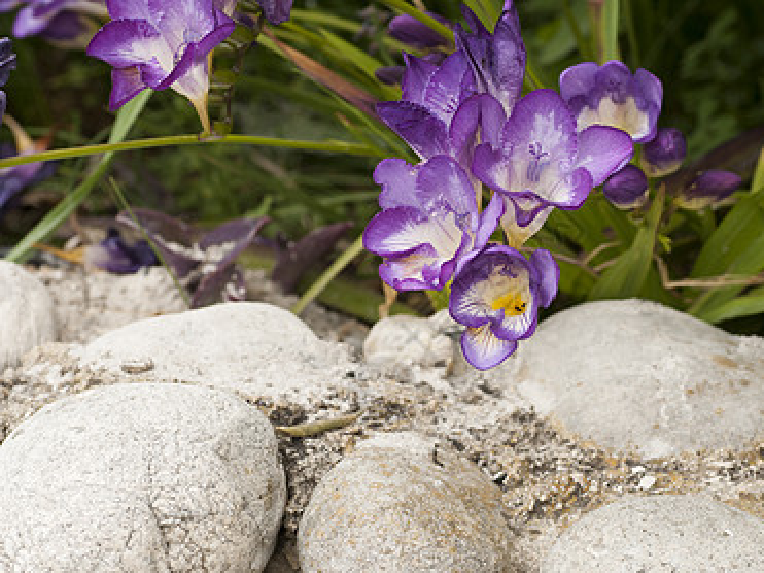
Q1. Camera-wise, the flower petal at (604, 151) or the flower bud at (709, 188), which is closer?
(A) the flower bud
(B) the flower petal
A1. B

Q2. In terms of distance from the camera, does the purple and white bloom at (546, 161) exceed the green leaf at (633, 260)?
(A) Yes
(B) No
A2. B

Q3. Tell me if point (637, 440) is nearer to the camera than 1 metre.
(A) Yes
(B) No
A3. A

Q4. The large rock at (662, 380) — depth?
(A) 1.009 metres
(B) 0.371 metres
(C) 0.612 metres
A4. C

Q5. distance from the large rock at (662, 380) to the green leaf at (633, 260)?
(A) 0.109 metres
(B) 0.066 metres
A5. B

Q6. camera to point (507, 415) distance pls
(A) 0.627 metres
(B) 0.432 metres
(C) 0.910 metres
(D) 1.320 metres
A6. A

